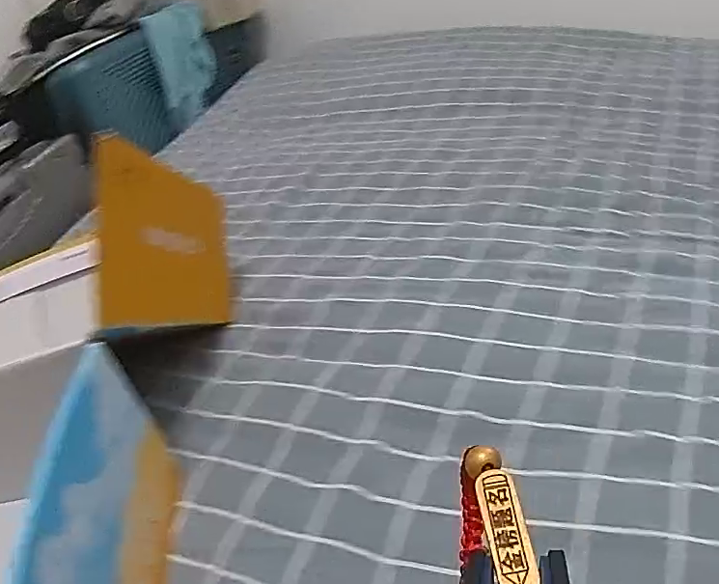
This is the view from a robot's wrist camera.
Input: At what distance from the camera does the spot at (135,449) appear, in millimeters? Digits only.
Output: 329
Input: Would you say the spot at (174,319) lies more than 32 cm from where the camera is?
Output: yes
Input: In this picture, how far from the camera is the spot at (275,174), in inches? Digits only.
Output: 31.9
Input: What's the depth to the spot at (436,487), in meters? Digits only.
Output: 0.317
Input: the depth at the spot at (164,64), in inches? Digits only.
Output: 41.8
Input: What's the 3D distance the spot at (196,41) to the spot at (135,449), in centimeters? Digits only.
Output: 102.1
